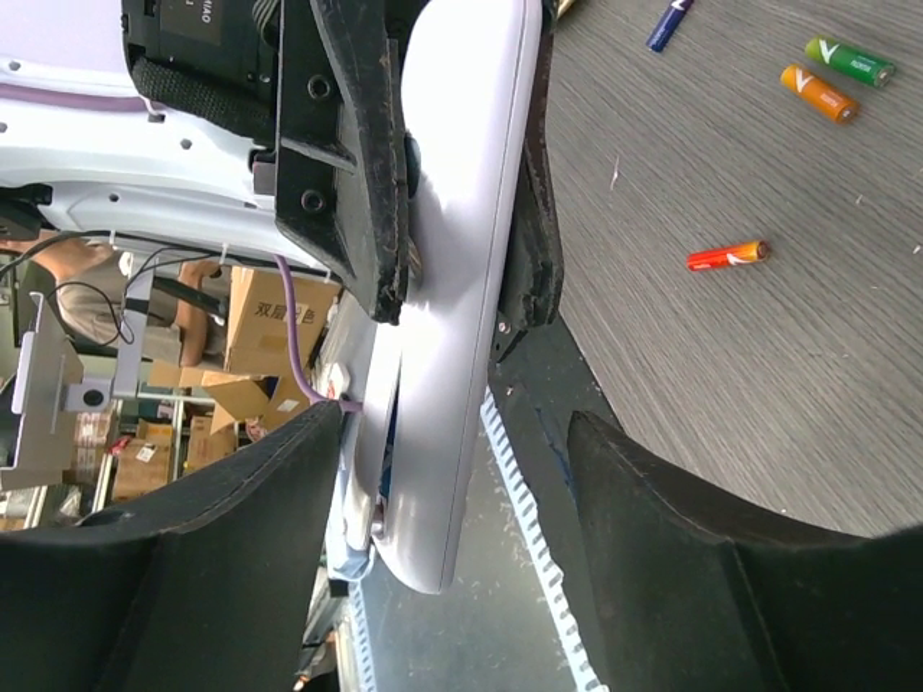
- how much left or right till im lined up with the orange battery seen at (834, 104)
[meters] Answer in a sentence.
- To line the gripper up with the orange battery seen at (834, 104), it needs to move 0.169 m to the right.
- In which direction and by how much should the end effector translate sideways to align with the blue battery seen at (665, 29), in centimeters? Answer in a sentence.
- With respect to the gripper tips, the lateral displacement of the blue battery seen at (665, 29) is 12.9 cm to the right.
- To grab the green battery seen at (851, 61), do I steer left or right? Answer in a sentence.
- For alignment with the green battery seen at (851, 61), the direction of travel is right.
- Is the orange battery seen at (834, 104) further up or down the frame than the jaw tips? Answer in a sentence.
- The orange battery seen at (834, 104) is further up in the frame.
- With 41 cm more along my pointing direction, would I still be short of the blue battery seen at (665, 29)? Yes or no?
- No.
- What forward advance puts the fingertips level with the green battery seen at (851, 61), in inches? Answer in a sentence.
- The fingertips would draw level with the green battery seen at (851, 61) after a forward move of 6.9 in.
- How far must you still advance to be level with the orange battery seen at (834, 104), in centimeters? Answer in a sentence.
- Along where the gripper points, the separation between its tips and the orange battery seen at (834, 104) is 16.3 cm.
